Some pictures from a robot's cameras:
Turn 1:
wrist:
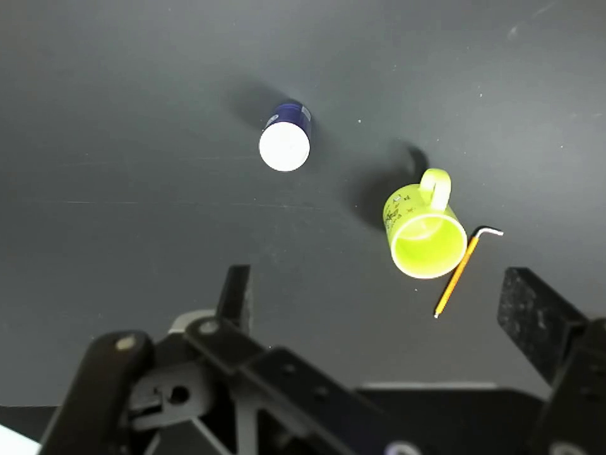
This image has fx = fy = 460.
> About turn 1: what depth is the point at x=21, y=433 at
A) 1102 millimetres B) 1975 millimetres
A
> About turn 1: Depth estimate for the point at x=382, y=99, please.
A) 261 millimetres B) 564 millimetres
B
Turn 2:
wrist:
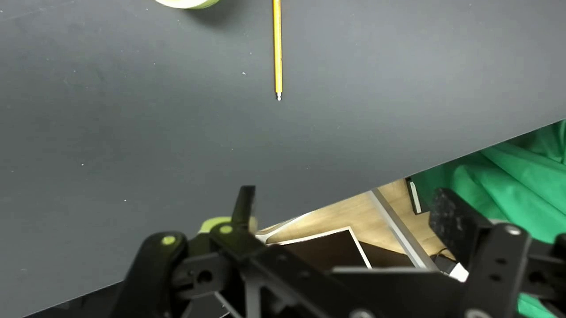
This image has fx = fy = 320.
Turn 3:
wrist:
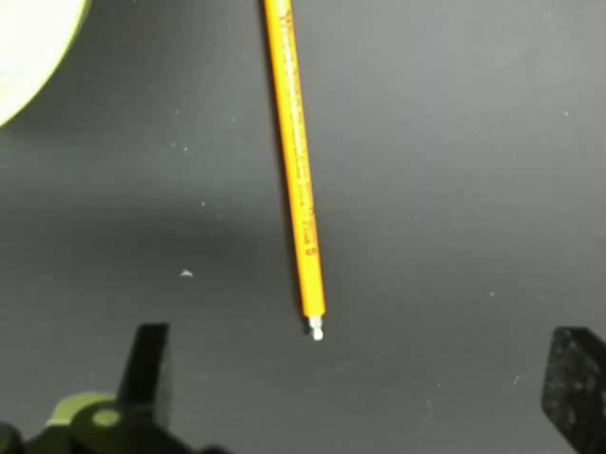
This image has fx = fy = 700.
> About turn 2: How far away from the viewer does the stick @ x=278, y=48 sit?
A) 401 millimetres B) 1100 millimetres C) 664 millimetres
A
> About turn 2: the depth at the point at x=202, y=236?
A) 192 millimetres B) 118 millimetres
B
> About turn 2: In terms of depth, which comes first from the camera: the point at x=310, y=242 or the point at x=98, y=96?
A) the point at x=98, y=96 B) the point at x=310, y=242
A
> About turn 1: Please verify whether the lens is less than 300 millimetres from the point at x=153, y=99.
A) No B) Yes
A
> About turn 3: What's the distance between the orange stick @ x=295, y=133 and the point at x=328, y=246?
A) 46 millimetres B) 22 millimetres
A
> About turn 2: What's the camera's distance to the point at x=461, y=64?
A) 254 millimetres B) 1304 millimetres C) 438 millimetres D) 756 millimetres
C
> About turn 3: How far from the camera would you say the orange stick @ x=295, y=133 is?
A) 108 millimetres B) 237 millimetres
B
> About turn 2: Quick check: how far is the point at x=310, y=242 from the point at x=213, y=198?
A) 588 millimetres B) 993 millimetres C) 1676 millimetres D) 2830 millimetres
B
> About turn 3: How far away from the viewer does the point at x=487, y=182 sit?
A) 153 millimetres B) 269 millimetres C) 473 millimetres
B
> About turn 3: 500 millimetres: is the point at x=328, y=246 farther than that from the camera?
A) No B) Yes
A
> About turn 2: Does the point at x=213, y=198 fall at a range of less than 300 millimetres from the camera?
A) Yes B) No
B
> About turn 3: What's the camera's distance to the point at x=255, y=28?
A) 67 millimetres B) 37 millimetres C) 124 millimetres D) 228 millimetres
D
